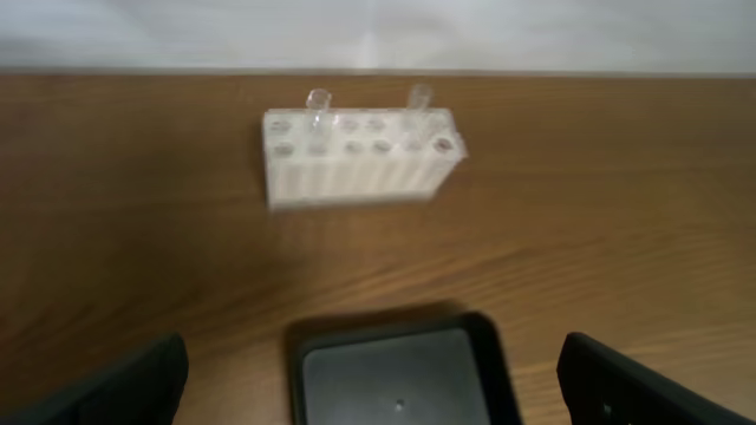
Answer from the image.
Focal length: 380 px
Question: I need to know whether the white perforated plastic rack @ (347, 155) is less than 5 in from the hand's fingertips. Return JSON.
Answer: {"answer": false}

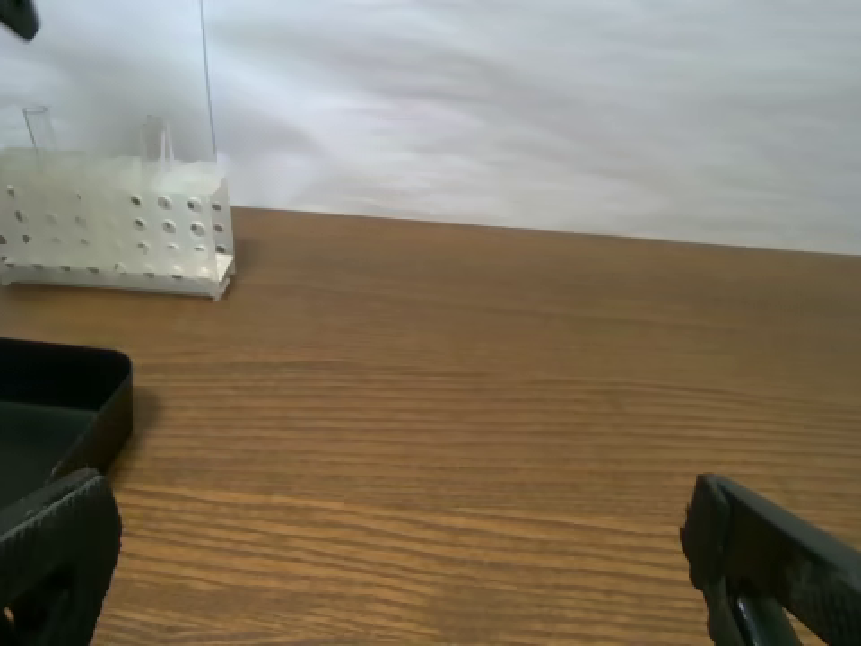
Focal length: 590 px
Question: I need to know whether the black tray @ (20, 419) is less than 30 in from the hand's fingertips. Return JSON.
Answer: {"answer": true}

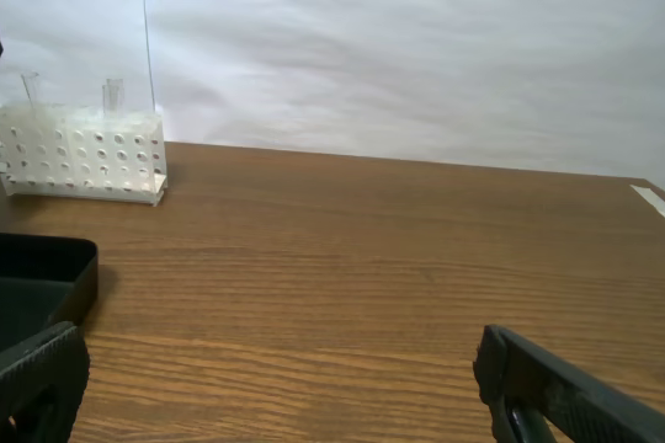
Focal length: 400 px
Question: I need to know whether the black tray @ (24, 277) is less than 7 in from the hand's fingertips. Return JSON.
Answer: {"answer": false}

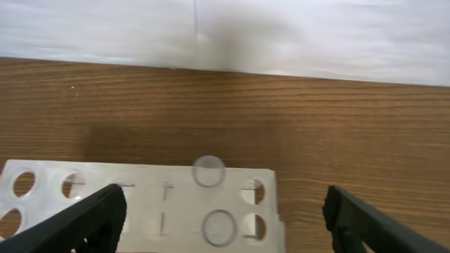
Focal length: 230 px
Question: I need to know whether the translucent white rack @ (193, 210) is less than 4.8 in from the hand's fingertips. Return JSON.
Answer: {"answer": true}

